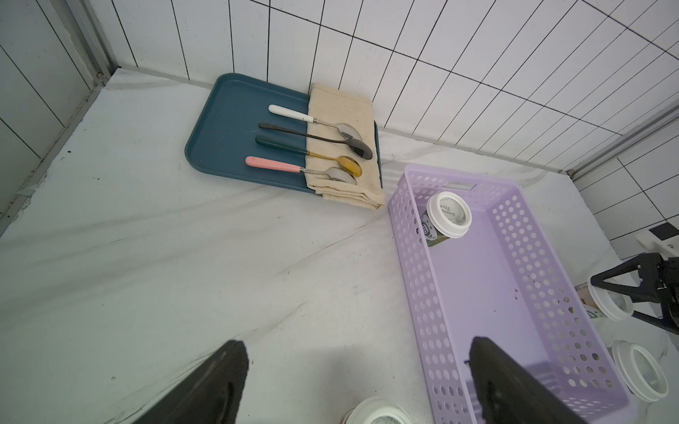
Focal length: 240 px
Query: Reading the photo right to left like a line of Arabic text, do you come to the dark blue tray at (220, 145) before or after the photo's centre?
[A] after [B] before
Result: A
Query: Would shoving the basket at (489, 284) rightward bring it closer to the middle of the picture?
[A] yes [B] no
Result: B
